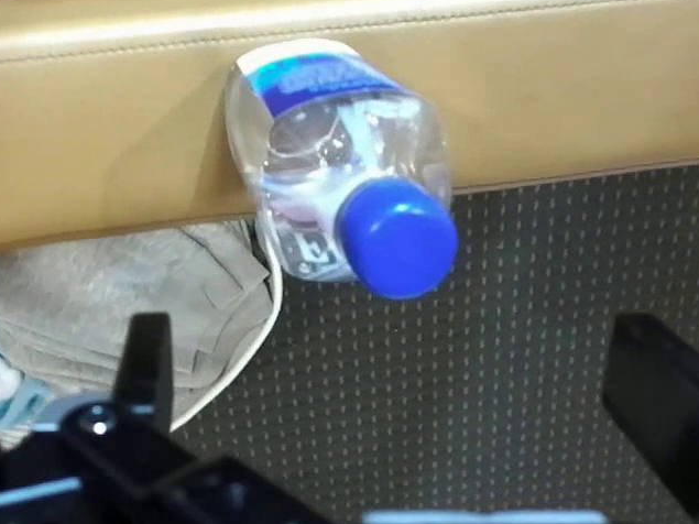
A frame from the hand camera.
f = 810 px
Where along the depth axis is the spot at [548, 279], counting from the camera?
1.149 m.
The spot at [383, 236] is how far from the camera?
0.218 m from the camera.
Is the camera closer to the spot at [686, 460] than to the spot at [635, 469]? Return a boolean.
True
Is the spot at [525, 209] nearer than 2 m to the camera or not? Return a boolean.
True
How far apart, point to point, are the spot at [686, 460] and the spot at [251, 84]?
0.212 m
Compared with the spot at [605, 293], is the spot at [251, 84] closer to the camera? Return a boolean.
True
